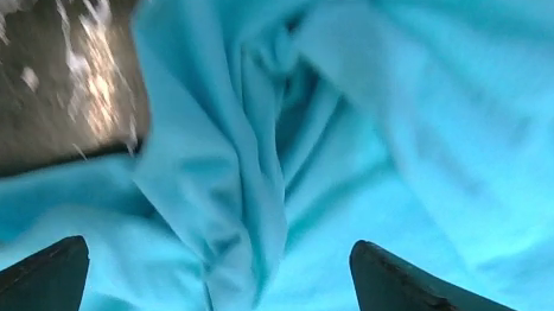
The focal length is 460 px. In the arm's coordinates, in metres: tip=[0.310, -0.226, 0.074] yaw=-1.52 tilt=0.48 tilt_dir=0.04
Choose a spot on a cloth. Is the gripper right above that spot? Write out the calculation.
Cloth: at (371, 73)
Going straight down, the gripper lands at: (219, 229)
Error right in the picture ≈ 0.056 m
Error up in the picture ≈ 0.053 m
Picture right, in the arm's axes = (cos(yaw), sin(yaw)) = (cos(-1.52), sin(-1.52)) = (0.051, -0.999)
Picture up, in the arm's axes = (-sin(yaw), cos(yaw)) = (0.999, 0.051)
Move = error right × picture right + error up × picture up = 0.056 × (0.051, -0.999) + 0.053 × (0.999, 0.051) = (0.056, -0.053) m
New position = tip + move = (0.310, -0.226) + (0.056, -0.053) = (0.366, -0.279) m
Length of the move = √(0.056² + (-0.053)²) = 0.077 m
Lined up (within 0.02 m)? 0.077 ≥ 0.02, so no
